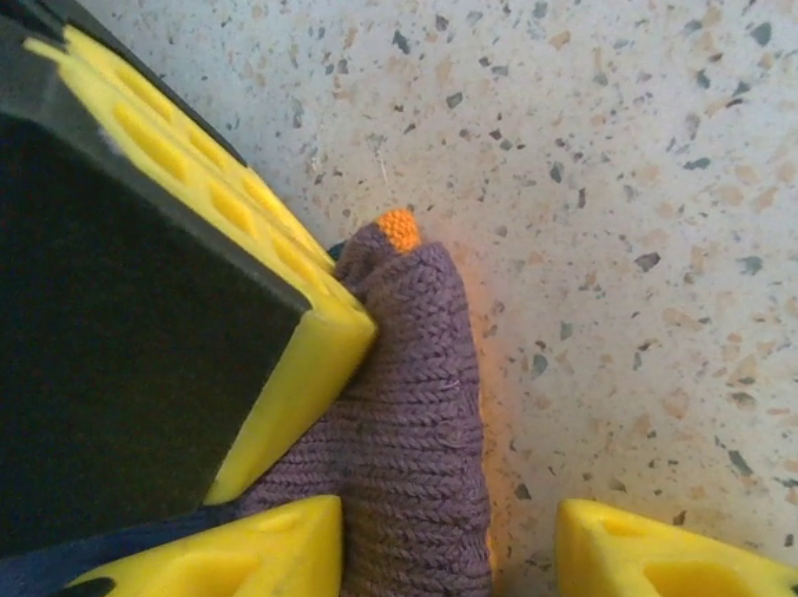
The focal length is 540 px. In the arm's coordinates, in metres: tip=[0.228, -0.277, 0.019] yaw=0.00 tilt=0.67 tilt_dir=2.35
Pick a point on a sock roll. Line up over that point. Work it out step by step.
Sock roll: at (414, 441)
Spot straight below the gripper: (448, 528)
Error right in the picture ~ -0.002 m
Error up in the picture ~ 0.016 m
Picture right, in the arm's axes = (cos(yaw), sin(yaw)) = (cos(0.00), sin(0.00)) = (1.000, 0.000)
Picture up, in the arm's axes = (-sin(yaw), cos(yaw)) = (0.000, 1.000)
Move = error right * picture right + error up * picture up = -0.002 * (1.000, 0.000) + 0.016 * (0.000, 1.000) = (-0.002, 0.016) m
Target = tip + move = (0.228, -0.277) + (-0.002, 0.016) = (0.226, -0.261) m
Length of the move = sqrt((-0.002)**2 + 0.016**2) = 0.016 m
Lined up before the move (within 0.02 m)? 0.016 < 0.02, so yes
